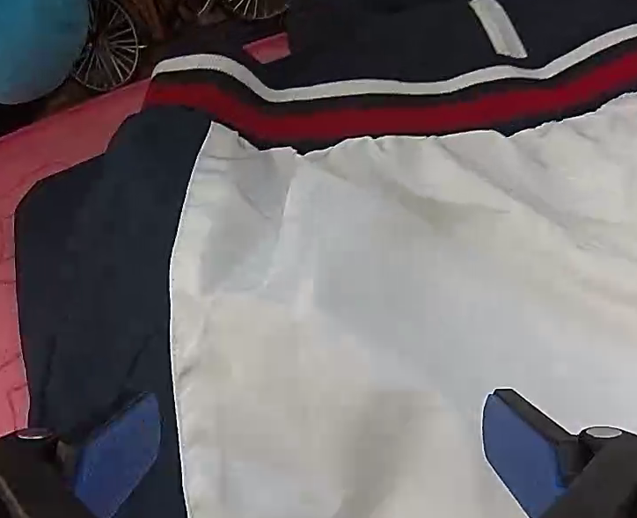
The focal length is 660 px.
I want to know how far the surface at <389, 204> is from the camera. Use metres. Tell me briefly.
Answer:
Roughly 0.225 meters.
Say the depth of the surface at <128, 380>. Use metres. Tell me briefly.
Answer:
Roughly 0.198 meters.
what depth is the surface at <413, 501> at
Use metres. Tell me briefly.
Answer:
0.175 meters or so.
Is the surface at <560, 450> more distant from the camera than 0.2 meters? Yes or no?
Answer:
no
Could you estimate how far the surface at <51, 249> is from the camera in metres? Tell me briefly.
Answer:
0.256 meters or so.
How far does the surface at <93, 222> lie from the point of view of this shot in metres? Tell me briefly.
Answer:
It's about 0.243 meters away.
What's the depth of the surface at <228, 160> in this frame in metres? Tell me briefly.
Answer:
0.239 meters from the camera.
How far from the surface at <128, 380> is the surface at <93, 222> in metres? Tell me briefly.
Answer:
The distance is about 0.074 meters.
